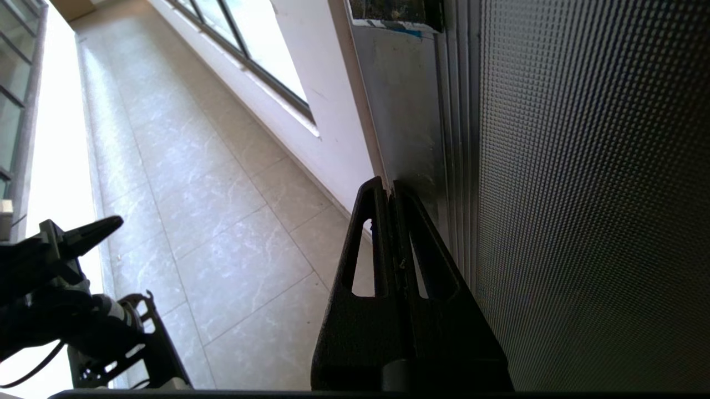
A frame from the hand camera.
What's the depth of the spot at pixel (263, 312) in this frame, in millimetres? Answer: 1564
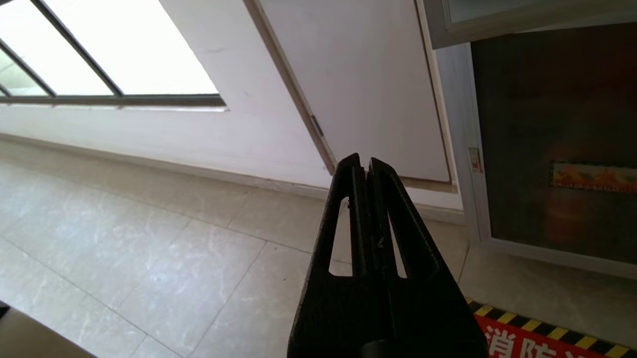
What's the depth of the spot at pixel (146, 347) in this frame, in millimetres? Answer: 1533
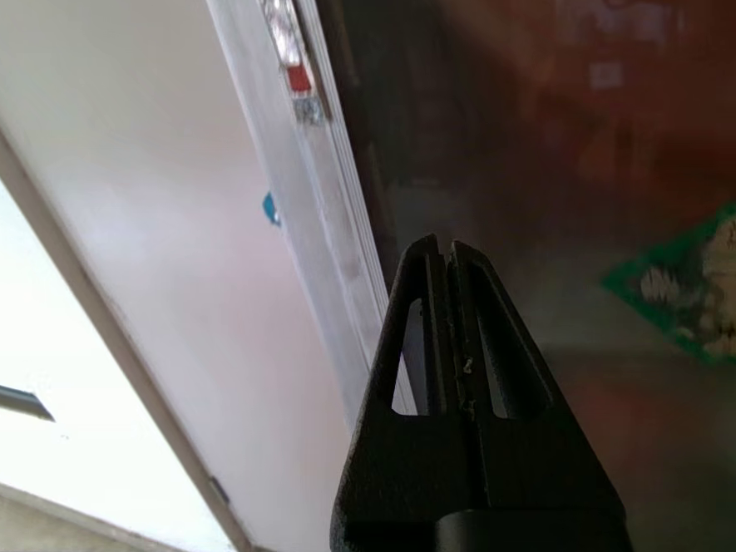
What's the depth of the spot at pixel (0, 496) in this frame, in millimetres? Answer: 1927
